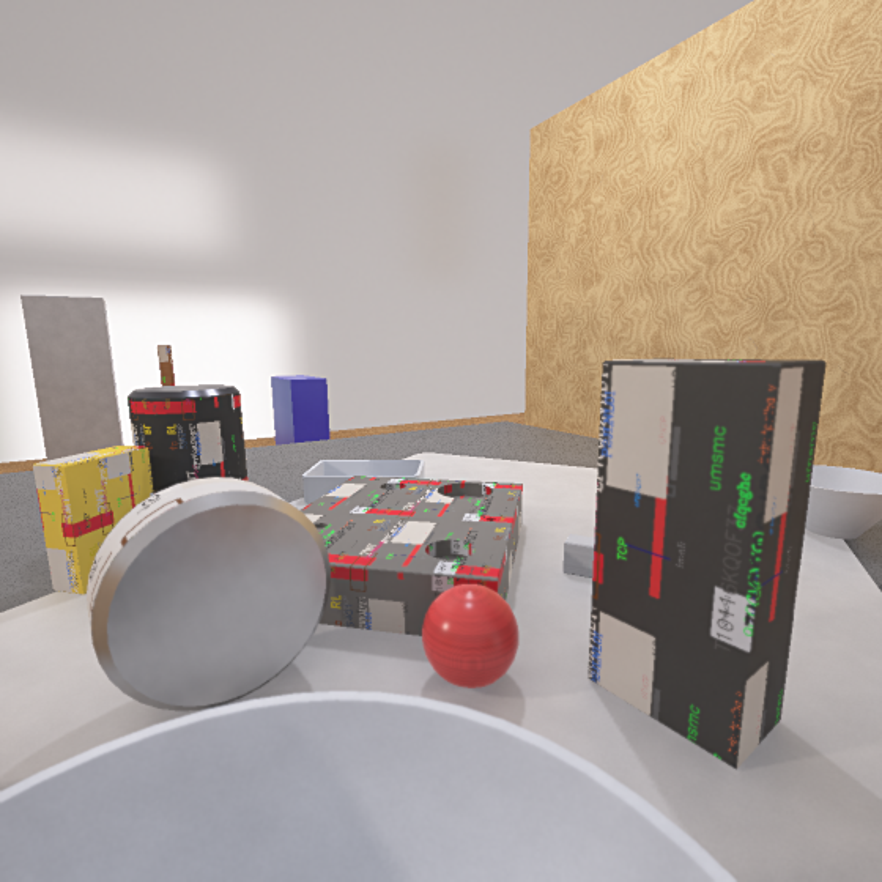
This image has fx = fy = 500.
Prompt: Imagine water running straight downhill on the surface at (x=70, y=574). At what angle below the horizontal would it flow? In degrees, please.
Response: 90 deg

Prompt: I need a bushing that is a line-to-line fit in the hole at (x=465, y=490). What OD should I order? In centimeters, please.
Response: 4 cm

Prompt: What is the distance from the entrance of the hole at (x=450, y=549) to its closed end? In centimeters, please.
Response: 1 cm

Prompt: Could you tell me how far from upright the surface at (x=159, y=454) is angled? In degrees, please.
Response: 0 deg

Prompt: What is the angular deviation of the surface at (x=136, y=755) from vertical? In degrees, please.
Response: 7 deg

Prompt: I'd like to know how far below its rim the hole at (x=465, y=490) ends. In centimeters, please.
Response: 1 cm

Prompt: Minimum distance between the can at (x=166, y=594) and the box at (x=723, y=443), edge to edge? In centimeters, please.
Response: 11 cm

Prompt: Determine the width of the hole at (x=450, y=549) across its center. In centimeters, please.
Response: 3 cm

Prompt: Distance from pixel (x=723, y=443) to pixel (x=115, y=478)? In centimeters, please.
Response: 32 cm

